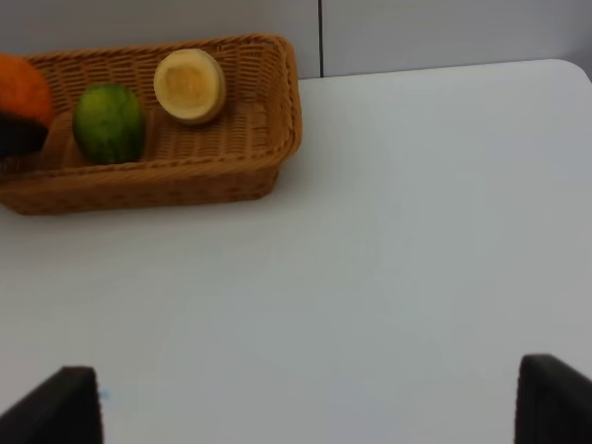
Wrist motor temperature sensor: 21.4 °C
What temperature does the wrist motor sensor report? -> 21.4 °C
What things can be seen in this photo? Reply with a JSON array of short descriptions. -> ["brown woven basket", "round green item", "round pale yellow item", "orange item", "white tabletop", "dark gripper parts"]
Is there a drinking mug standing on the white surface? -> No, there is no mug on the white surface.
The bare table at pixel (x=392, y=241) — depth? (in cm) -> 50.5 cm.
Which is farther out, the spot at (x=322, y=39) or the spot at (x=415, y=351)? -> The spot at (x=322, y=39).
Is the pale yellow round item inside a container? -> Yes, it is inside a container.
